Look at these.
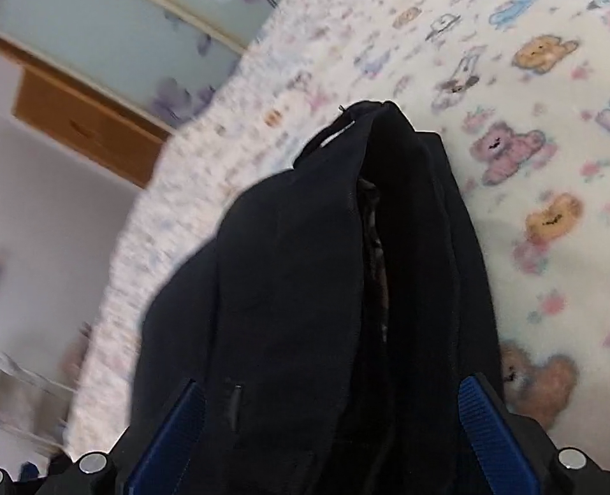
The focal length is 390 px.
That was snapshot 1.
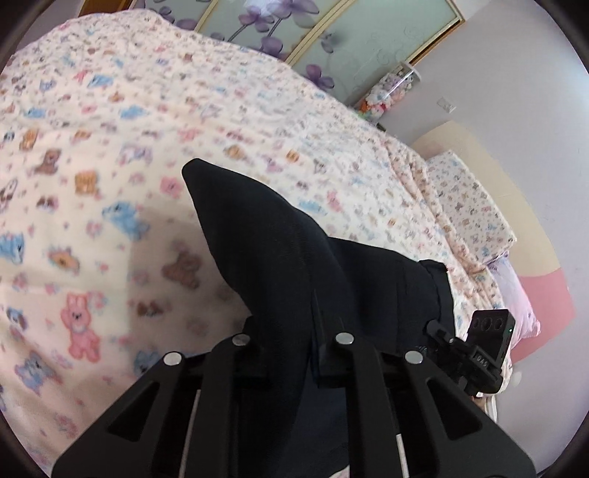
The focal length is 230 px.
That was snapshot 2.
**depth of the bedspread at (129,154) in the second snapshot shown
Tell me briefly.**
Maybe 0.194 m.

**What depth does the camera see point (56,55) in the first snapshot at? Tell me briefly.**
Looks like 1.949 m.

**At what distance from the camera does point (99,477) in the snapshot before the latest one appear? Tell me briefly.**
I'd estimate 0.063 m.

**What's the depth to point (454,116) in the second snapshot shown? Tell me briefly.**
Roughly 1.192 m.

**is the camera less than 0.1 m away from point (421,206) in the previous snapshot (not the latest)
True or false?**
false

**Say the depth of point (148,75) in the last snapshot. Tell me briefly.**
Maybe 0.278 m.

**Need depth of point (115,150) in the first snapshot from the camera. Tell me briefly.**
It's 3.048 m away.

